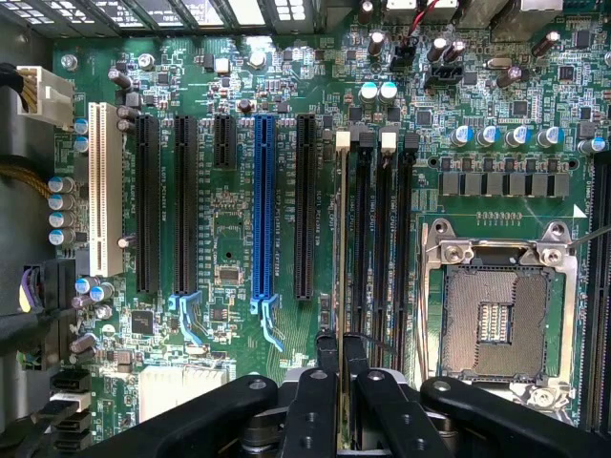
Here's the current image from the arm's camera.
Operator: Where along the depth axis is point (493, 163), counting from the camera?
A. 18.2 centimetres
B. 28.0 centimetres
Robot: A
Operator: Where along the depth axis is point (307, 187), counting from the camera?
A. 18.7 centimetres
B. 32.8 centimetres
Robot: A
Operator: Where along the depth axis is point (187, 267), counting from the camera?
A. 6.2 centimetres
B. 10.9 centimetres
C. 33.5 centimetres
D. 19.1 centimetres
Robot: D
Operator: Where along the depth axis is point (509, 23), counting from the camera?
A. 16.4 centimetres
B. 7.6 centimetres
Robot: A
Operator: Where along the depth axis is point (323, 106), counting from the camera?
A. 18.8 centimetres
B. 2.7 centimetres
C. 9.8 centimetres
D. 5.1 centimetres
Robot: A
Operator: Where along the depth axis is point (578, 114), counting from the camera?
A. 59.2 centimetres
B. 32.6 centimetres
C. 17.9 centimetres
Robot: C
